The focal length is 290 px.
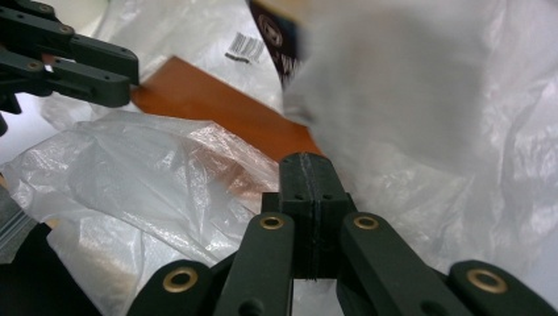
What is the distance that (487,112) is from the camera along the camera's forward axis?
0.554ft

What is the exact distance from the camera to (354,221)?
0.071 meters

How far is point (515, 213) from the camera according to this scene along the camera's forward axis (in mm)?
138

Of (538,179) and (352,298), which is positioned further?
(538,179)

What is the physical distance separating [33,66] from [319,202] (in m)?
0.184

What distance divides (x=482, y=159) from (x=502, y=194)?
0.067ft

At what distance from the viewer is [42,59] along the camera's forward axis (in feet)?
0.624

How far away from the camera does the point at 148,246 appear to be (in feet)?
0.552

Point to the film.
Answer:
(163, 178)

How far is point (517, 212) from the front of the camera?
13.7 cm

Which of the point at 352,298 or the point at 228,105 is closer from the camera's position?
the point at 352,298

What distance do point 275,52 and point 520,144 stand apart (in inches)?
5.50

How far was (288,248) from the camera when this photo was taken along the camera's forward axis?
0.061 meters

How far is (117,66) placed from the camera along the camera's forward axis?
0.623 feet

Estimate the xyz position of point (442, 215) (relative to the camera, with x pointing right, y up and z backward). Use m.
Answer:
(0.085, -0.030, -0.148)

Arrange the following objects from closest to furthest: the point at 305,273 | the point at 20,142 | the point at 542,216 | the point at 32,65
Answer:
the point at 305,273 → the point at 542,216 → the point at 32,65 → the point at 20,142

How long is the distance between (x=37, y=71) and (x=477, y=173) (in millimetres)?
247

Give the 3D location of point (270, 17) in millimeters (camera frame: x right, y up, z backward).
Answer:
(-3, 56, -113)
